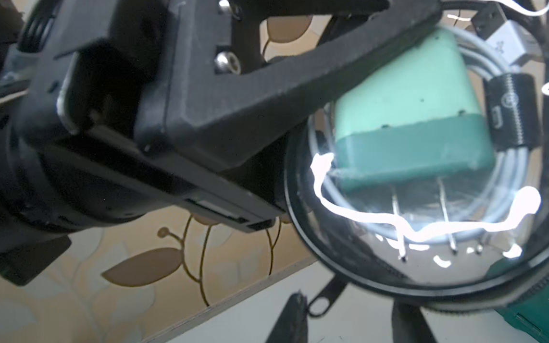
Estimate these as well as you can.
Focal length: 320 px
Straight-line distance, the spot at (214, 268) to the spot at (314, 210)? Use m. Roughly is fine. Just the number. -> 0.62
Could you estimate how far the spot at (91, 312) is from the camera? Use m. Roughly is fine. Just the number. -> 0.60
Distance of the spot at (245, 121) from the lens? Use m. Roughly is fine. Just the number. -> 0.09
